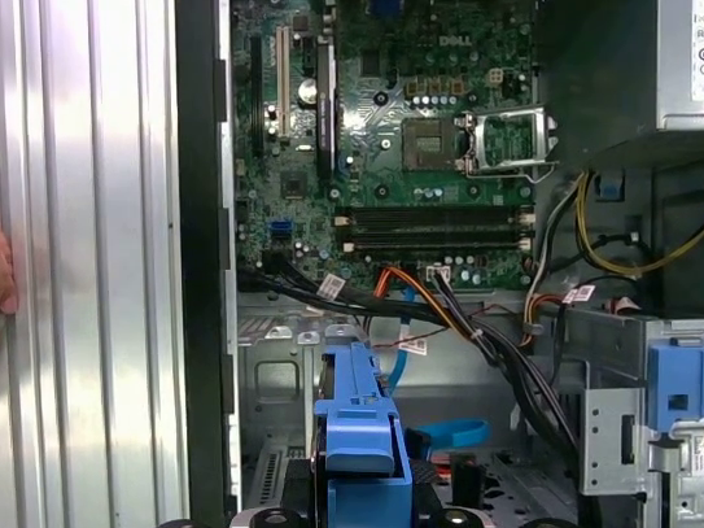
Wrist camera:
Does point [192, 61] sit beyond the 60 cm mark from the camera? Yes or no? no
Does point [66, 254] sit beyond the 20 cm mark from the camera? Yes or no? yes
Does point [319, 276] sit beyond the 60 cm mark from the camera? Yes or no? no
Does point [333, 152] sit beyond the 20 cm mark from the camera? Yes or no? yes
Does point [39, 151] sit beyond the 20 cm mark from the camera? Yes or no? yes
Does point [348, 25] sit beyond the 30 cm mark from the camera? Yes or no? yes
